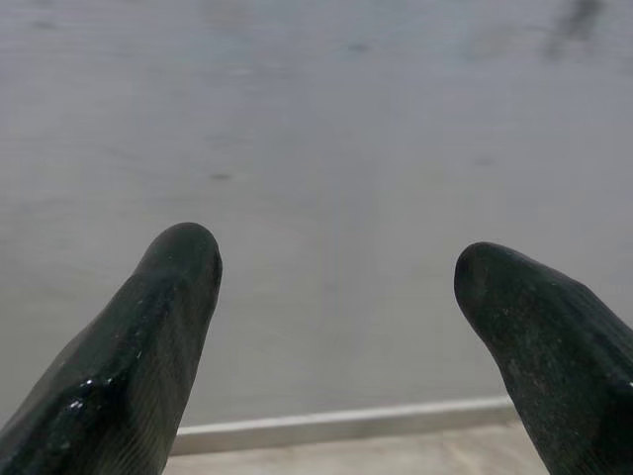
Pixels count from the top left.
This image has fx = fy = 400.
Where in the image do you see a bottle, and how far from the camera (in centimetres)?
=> I'd need a view that shows the bottle, and this one doesn't.
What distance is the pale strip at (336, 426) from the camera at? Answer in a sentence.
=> The pale strip at (336, 426) is at a depth of 91.2 cm.
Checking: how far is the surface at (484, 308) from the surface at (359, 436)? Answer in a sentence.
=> The vector from the surface at (484, 308) to the surface at (359, 436) has a length of 96.5 cm.
